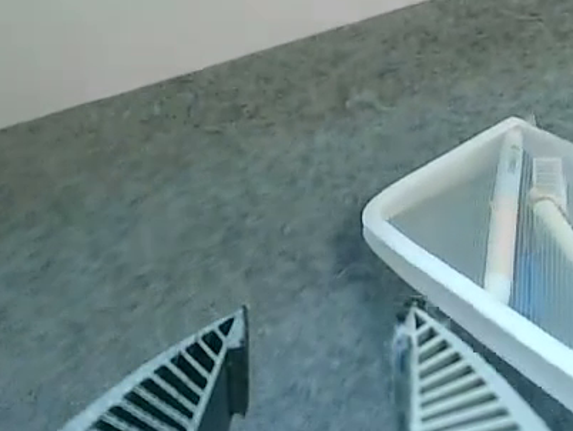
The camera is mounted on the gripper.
Input: Answer this for the image: the surface at (x=476, y=64) closer to the camera than the surface at (x=394, y=307)?
Output: no
Input: Quick one: how much further out is the surface at (x=176, y=90) than the surface at (x=499, y=177)? Tell me briefly.
Output: The gap is 13.8 centimetres.
Input: how far is it the surface at (x=499, y=177) to the surface at (x=536, y=134)
Tell me briefly.
Output: It's about 4.8 centimetres.
Input: In this picture, how far from the camera is the surface at (x=23, y=0)? Tell me briefly.
Output: 44.7 centimetres, roughly.
